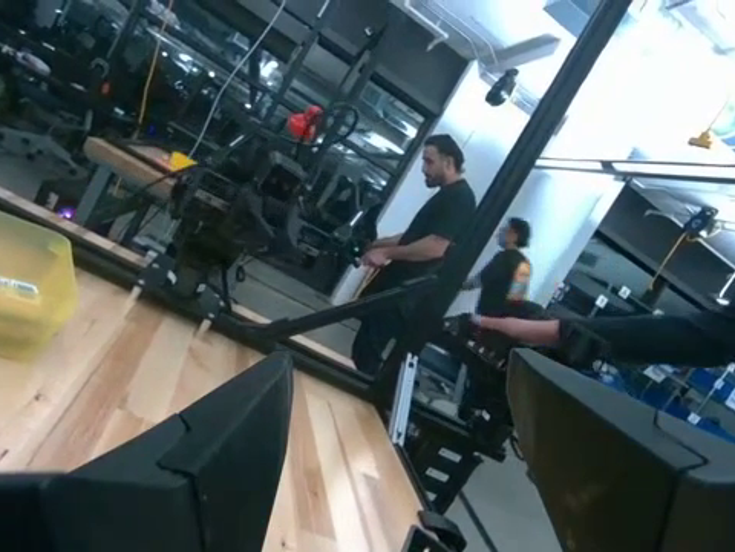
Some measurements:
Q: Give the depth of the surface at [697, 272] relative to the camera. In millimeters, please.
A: 4790 mm
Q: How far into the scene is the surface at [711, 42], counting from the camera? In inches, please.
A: 114.3 in
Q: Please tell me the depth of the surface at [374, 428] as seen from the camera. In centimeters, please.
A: 73.7 cm
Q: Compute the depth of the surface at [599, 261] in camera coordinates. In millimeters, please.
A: 4760 mm
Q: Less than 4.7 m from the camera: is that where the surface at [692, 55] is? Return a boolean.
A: true
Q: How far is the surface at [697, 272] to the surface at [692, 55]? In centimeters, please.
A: 252.3 cm
